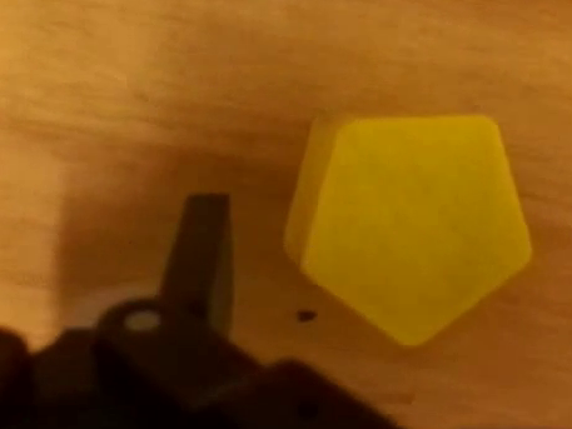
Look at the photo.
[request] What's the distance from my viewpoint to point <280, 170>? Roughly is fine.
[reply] The depth is 0.19 metres.
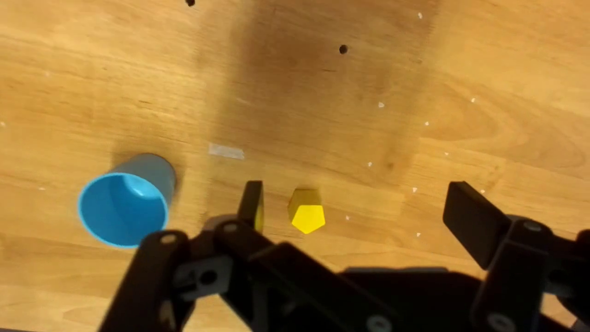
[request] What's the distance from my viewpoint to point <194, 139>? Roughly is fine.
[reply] The depth is 0.38 metres.
